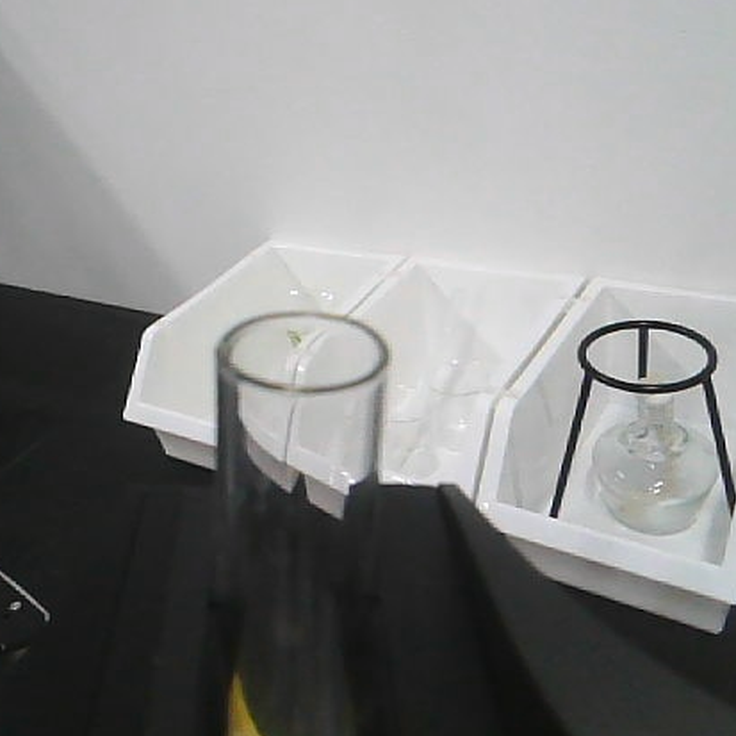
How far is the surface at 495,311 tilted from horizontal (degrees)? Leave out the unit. 87
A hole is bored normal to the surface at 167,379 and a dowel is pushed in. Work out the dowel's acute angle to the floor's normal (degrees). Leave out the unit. 85
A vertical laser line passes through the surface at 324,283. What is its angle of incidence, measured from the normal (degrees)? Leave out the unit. 81
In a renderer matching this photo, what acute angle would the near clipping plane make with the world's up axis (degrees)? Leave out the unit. 32
